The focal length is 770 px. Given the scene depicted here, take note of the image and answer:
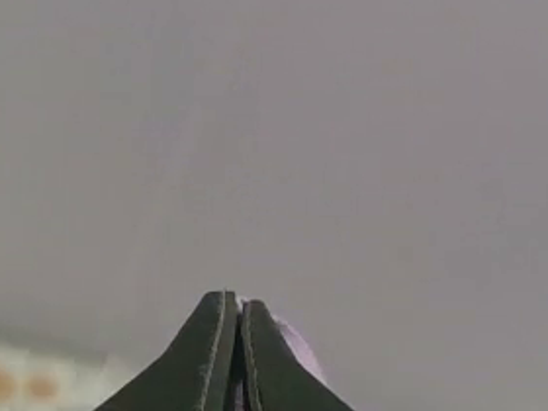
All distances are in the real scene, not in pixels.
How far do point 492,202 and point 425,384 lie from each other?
0.215 metres

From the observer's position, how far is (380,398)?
776 mm

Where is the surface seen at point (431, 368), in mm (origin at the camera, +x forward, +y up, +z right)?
(763, -162, 155)

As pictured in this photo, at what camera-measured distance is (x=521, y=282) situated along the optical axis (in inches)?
28.21

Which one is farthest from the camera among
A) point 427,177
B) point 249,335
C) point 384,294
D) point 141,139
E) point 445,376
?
point 445,376

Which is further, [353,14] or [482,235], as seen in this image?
[482,235]

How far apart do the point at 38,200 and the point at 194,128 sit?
14.3 cm

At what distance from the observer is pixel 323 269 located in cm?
68.4

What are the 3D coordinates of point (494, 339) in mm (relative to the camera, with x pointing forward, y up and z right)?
(751, -130, 213)

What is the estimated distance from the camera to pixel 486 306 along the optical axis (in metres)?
0.727

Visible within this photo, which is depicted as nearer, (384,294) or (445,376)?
(384,294)

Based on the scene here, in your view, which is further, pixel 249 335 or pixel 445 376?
pixel 445 376

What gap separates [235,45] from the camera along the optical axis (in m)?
0.568

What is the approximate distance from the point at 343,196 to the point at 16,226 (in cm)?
27.3

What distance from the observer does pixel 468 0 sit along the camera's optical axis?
569 mm

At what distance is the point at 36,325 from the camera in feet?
2.241

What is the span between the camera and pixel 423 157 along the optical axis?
0.634 metres

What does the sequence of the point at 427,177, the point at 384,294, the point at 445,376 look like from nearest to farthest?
1. the point at 427,177
2. the point at 384,294
3. the point at 445,376

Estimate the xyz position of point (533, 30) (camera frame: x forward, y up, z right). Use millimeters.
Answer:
(585, 131, 194)

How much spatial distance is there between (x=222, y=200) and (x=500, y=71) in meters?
0.241

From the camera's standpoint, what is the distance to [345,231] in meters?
0.665

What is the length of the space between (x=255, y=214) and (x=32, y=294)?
0.210 metres

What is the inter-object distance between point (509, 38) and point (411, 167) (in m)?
0.125
